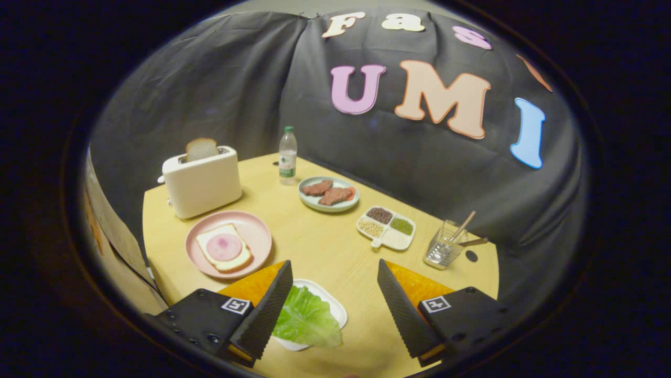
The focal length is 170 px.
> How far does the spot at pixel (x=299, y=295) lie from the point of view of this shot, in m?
0.251
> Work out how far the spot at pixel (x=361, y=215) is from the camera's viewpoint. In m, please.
0.494
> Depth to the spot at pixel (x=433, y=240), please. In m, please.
0.390
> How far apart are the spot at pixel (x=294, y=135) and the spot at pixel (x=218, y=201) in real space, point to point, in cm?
67.3
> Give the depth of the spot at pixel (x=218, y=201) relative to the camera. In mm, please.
401
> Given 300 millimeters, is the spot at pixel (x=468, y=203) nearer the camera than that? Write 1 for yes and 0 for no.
0
